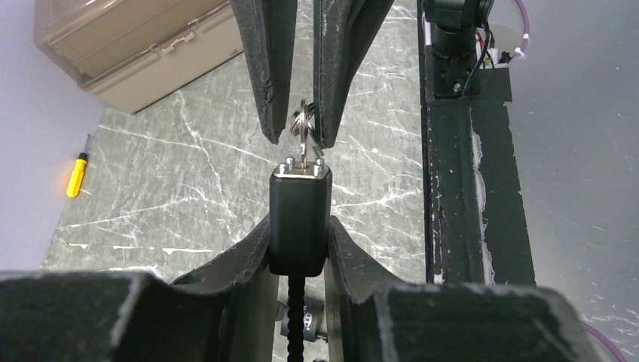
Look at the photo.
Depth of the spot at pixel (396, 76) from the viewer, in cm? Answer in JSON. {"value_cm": 57}
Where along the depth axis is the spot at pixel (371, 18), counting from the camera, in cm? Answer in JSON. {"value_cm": 12}
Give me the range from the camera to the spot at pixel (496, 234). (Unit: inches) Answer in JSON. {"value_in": 17}
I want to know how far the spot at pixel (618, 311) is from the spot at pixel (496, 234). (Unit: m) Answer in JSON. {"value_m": 0.14}
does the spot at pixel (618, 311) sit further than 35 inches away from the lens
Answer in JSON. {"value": false}
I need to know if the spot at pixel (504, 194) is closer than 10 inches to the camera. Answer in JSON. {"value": false}
